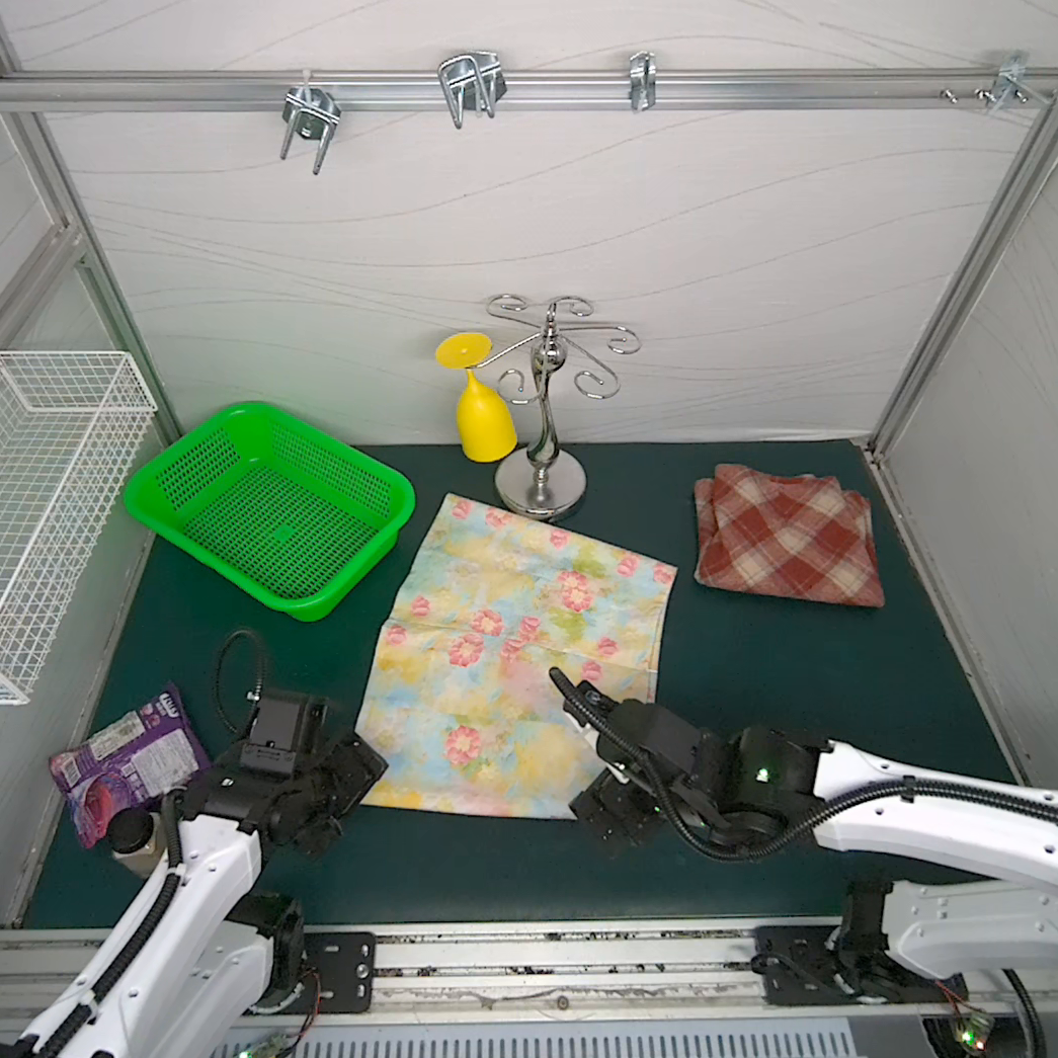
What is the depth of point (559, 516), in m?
1.152
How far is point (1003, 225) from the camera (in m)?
0.956
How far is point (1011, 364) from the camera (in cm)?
97.4
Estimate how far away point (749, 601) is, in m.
1.062
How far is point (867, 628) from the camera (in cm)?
103.0
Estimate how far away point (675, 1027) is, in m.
0.726
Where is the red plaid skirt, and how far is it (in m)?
(797, 537), 1.089 m
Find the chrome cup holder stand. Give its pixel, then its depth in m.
(546, 479), 1.169 m
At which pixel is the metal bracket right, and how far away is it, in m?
(1010, 78), 0.785 m
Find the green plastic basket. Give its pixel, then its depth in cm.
(285, 507), 114.7 cm
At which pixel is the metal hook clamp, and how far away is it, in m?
(641, 93), 0.801 m
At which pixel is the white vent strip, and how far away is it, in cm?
(313, 1048), 71.3 cm
